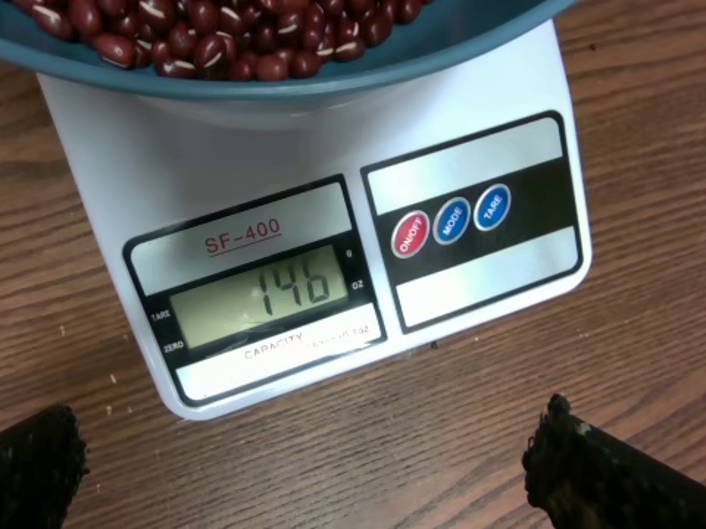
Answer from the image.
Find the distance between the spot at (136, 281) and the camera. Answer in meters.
It's roughly 0.134 meters from the lens.

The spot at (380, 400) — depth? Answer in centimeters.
I'd estimate 17.5 centimeters.

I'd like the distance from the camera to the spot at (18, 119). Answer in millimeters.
The spot at (18, 119) sits about 141 millimeters away.

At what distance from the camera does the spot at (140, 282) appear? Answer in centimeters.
The spot at (140, 282) sits about 13.4 centimeters away.

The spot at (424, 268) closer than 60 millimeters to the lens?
no

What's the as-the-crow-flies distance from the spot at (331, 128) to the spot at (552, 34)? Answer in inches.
Just about 3.0 inches.

